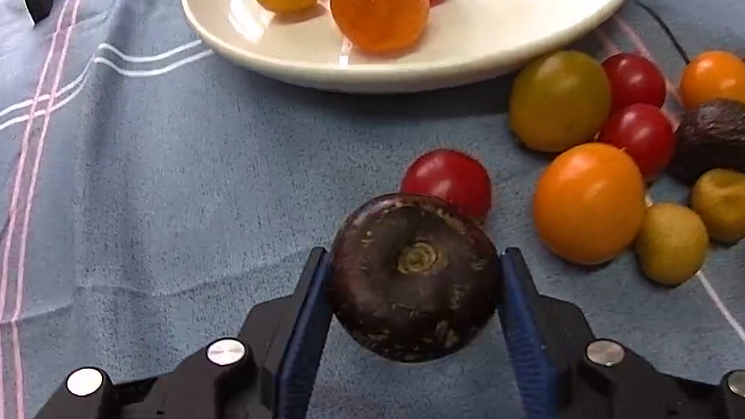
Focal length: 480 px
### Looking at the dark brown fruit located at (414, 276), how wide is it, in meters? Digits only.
0.04

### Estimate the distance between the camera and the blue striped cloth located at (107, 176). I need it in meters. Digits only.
0.18

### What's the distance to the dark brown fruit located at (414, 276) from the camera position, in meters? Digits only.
0.11

